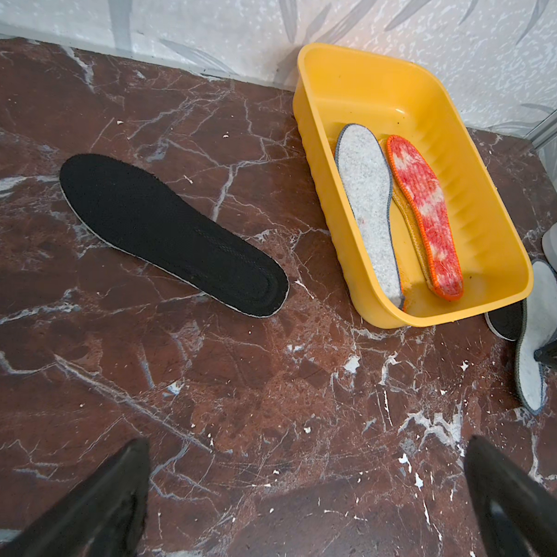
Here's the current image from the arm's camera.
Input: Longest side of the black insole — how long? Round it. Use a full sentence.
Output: The object referred to as the black insole is roughly 9 inches long.
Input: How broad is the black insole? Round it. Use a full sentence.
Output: The span of the black insole from edge to edge is 3 inches.
